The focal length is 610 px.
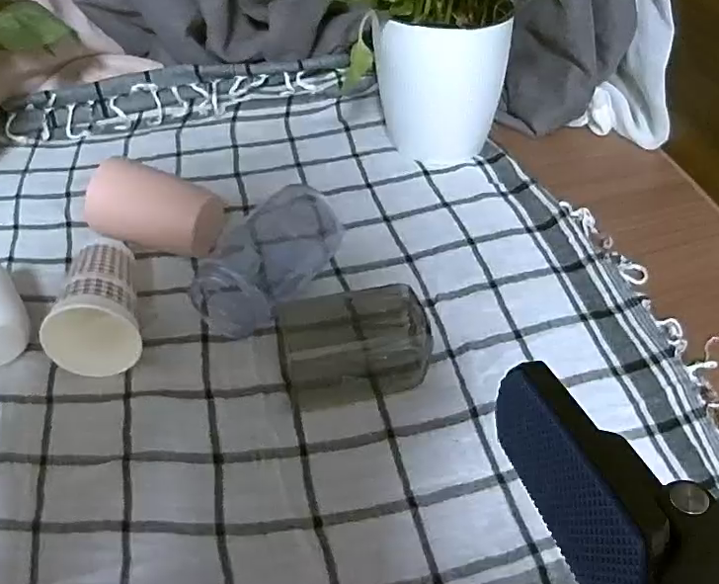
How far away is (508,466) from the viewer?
1.211 ft

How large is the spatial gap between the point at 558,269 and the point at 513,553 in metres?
0.245

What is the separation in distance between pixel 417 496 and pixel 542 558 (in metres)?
0.087

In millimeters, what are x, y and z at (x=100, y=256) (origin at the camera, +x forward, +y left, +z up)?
(418, 189, 23)

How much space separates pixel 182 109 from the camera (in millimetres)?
656

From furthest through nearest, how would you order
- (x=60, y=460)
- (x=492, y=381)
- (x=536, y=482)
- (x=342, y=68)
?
(x=342, y=68)
(x=492, y=381)
(x=60, y=460)
(x=536, y=482)

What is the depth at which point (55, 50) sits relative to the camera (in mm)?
595

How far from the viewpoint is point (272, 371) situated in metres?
0.422

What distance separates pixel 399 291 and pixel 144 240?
8.42 inches

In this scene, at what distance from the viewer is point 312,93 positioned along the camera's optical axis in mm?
679

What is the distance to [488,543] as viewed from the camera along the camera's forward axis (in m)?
0.333

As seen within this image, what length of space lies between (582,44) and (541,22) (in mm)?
49

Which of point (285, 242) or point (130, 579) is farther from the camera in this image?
point (285, 242)

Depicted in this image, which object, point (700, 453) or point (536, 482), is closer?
point (536, 482)

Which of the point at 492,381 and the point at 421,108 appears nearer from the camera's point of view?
the point at 492,381

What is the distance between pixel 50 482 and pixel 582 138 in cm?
61.0

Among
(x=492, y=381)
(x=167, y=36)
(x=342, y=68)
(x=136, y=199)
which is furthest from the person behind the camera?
(x=342, y=68)

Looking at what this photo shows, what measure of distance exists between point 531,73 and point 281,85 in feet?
0.941

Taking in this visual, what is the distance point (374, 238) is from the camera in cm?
52.0

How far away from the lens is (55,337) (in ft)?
1.252

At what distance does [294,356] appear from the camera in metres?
0.426

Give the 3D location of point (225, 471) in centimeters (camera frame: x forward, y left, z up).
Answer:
(36.5, 7.9, -11.5)

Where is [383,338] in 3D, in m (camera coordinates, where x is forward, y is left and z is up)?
(0.424, -0.017, -0.032)
